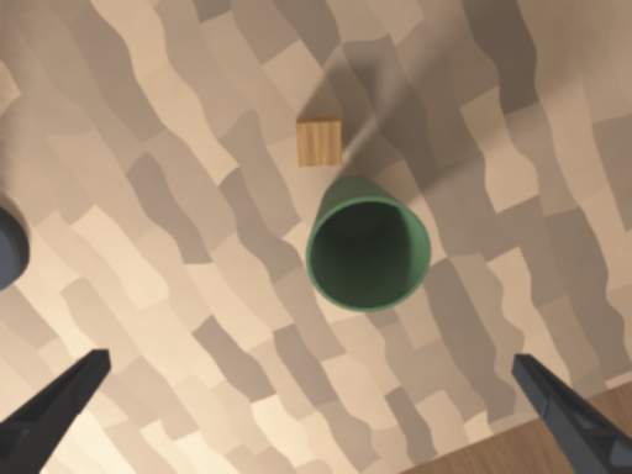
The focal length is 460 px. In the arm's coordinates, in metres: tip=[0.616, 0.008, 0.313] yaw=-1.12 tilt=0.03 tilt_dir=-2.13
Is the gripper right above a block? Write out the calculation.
Block: pixel (319, 141)
Spot straight below the gripper: (310, 150)
Error right in the picture ≈ 0.007 m
Error up in the picture ≈ 0.008 m
Picture right, in the arm's axes = (cos(yaw), sin(yaw)) = (cos(-1.12), sin(-1.12)) = (0.436, -0.900)
Picture up, in the arm's axes = (-sin(yaw), cos(yaw)) = (0.900, 0.436)
Move = error right * picture right + error up * picture up = 0.007 * (0.436, -0.900) + 0.008 * (0.900, 0.436) = (0.010, -0.003) m
Goal = tip + move = (0.616, 0.008) + (0.010, -0.003) = (0.626, 0.005) m
Distance to move = sqrt(0.010^2 + (-0.003)^2) = 0.010 m
Lined up (within 0.02 m)? 0.010 < 0.02, so yes
